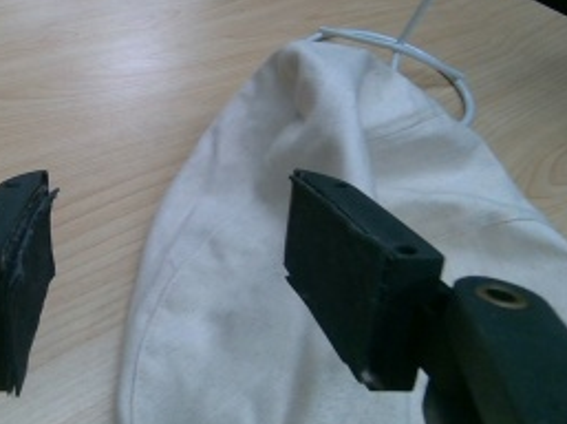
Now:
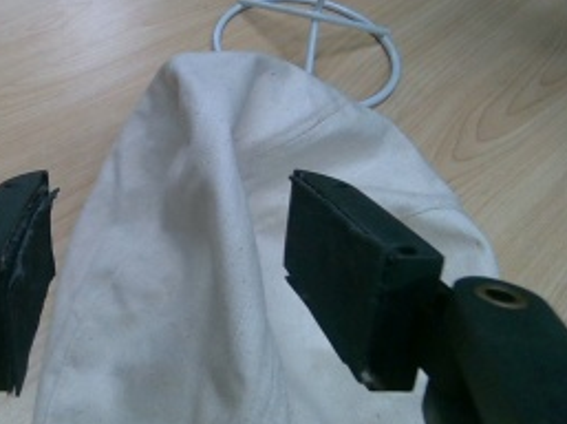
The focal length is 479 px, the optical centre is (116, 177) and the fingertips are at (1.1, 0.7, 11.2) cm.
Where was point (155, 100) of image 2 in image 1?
[260, 84]
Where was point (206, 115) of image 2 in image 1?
[332, 85]
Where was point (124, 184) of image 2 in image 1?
[221, 158]
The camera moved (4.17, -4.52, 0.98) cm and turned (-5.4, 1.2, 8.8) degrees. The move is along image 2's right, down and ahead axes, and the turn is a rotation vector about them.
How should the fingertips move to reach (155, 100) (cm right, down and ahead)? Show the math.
Same point in image 1: (260, 84)
Lens distortion: small
With the camera's turn undone = (260, 84) rotated by (5.4, -1.2, -8.8) degrees = (233, 16)
Shift in y = 16 - 100 = -84 px
Pixels from centre = 16 - 177 = -161 px
Depth = (focal length * move down - pixels from centre * move ahead) / shift = (479 * (-4.52) - (-161) * 0.98) / (-84) = (-2165.08 - (-157.78)) / (-84) = -2007.3 / (-84) = 23.9 cm
Right of the camera = (x - centre x) * depth / focal length = (155 - 116) * 23.9 / 479 = 1.9 cm
Down from the camera = (y - centre y) * depth / focal length = (100 - 177) * 23.9 / 479 = -3.8 cm
Offset = (right, down, depth) - fingertips = (1.9, -3.8, 23.9) - (1.1, 0.7, 11.2) = (0.8, -4.5, 12.7) cm
Between the fingers? no
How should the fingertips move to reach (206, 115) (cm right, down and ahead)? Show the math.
Same point in image 1: (332, 85)
Lens distortion: small
With the camera's turn undone = (332, 85) rotated by (5.4, -1.2, -8.8) degrees = (305, 6)
Shift in y = 6 - 115 = -109 px
Pixels from centre = 6 - 177 = -171 px
Depth = (focal length * move down - pixels from centre * move ahead) / shift = (479 * (-4.52) - (-171) * 0.98) / (-109) = (-2165.08 - (-167.58)) / (-109) = -1997.5 / (-109) = 18.3 cm
Right of the camera = (x - centre x) * depth / focal length = (206 - 116) * 18.3 / 479 = 3.4 cm
Down from the camera = (y - centre y) * depth / focal length = (115 - 177) * 18.3 / 479 = -2.4 cm
Offset = (right, down, depth) - fingertips = (3.4, -2.4, 18.3) - (1.1, 0.7, 11.2) = (2.3, -3.1, 7.1) cm
Between the fingers? no
